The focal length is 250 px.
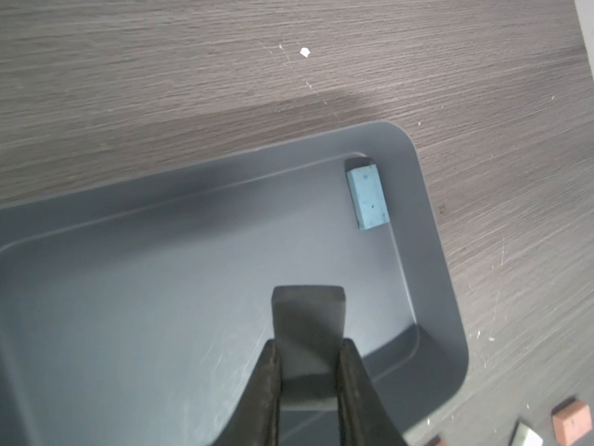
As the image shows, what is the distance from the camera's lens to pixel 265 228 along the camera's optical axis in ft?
0.582

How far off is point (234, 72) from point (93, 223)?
130mm

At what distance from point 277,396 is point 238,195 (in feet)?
0.400

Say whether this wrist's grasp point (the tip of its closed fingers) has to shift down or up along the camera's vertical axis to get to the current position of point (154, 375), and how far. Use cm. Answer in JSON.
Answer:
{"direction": "down", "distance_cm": 3.9}

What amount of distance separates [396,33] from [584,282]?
13.69 inches

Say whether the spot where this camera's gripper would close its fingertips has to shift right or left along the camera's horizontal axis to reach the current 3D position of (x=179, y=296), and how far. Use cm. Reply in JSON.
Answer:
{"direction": "left", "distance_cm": 7.7}

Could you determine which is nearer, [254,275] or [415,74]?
[254,275]

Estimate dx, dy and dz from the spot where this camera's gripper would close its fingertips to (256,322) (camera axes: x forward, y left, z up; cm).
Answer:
(7.7, 3.0, -1.6)

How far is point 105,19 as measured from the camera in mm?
155

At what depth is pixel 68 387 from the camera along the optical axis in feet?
0.470

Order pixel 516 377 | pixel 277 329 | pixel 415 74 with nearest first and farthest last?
1. pixel 277 329
2. pixel 415 74
3. pixel 516 377

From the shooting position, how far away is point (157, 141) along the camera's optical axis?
0.528 feet

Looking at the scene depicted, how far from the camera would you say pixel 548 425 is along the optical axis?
25.9 centimetres

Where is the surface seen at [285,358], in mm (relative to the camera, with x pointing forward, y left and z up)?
(82, 4, -41)

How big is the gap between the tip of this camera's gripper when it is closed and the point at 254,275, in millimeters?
85

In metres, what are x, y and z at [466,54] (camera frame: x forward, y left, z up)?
(0.249, -0.178, 0.166)

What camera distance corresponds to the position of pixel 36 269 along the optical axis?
0.141 metres

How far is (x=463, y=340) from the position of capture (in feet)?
0.602

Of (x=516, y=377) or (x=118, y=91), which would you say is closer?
(x=118, y=91)

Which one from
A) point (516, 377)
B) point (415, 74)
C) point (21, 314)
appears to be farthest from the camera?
point (516, 377)

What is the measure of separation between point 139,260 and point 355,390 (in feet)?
0.468

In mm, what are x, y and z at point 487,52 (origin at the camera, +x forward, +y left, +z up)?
(259, -208, 174)

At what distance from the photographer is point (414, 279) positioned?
8.06 inches

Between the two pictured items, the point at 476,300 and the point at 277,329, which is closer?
the point at 277,329

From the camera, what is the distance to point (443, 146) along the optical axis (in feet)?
0.766

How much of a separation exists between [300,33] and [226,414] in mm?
264

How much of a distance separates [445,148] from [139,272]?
0.270 metres
